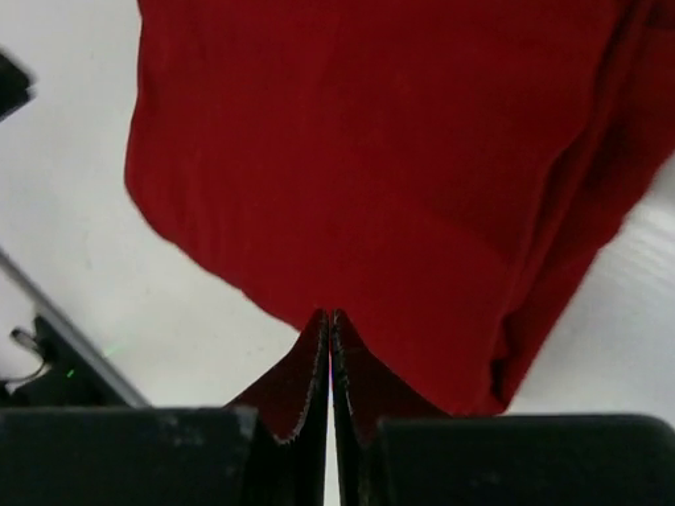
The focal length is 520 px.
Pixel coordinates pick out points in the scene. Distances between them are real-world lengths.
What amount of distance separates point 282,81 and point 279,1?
3.5 centimetres

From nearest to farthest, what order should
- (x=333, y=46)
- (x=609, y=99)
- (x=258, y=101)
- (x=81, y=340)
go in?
(x=609, y=99) → (x=333, y=46) → (x=258, y=101) → (x=81, y=340)

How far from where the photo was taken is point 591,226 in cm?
19.0

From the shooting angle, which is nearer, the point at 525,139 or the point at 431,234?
the point at 525,139

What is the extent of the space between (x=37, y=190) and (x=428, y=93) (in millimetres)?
448

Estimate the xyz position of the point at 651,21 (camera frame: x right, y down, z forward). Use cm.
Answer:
(9.6, -7.0, 15.5)

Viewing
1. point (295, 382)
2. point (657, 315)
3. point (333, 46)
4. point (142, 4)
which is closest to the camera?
point (295, 382)

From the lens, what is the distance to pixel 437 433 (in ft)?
0.11

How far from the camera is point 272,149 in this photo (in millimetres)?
266

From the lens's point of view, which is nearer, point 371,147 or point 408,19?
point 408,19

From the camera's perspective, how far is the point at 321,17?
8.73 inches

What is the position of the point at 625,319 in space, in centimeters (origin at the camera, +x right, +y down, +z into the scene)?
(11.3, 2.6, 20.3)

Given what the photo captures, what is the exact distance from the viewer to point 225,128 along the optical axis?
283 mm

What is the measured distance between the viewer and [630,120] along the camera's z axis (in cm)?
16.8

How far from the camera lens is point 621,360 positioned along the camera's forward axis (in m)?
0.21

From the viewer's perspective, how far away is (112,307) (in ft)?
1.62

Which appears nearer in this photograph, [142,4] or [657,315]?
[657,315]

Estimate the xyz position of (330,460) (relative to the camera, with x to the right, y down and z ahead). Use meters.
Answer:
(-0.001, 0.028, 0.071)

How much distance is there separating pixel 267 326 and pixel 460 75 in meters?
0.22

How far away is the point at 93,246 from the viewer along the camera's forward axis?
18.64 inches

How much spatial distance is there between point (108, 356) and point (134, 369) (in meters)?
0.05

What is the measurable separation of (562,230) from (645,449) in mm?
178
